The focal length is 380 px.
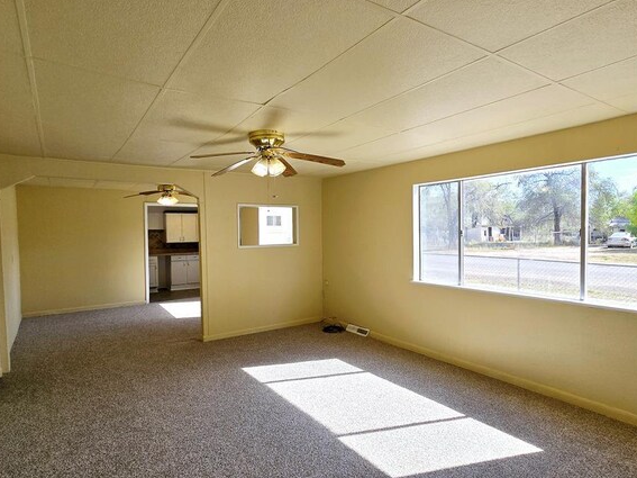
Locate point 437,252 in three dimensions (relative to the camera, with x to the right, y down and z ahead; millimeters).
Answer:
(1398, 159, 4408)

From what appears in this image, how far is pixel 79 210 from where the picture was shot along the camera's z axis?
7019mm

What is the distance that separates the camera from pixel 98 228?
7203mm

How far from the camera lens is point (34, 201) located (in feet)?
21.7

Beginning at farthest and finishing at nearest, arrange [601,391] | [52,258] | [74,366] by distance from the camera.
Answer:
[52,258]
[74,366]
[601,391]

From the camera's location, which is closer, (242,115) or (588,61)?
(588,61)

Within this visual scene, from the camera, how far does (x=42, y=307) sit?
21.9 ft

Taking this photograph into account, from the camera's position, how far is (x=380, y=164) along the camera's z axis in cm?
477

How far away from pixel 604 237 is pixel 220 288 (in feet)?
14.2

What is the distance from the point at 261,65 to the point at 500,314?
122 inches

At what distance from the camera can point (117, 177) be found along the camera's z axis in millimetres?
4612

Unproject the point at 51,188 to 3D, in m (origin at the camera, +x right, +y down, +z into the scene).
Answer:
(-4.65, -0.88, 6.76)

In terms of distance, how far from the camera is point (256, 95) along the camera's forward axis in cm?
231

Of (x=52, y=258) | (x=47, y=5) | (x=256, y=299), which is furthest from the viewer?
(x=52, y=258)

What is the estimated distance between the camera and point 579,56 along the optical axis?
71.7 inches

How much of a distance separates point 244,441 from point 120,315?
494cm

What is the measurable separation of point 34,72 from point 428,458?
3.12 m

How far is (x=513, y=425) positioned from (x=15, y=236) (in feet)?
23.5

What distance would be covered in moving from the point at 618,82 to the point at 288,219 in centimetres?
443

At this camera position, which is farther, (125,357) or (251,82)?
(125,357)

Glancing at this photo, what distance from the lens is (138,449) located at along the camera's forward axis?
2.57 meters

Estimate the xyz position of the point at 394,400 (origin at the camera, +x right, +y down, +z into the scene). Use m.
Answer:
(0.66, 1.40, 3.24)

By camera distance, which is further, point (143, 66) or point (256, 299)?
point (256, 299)
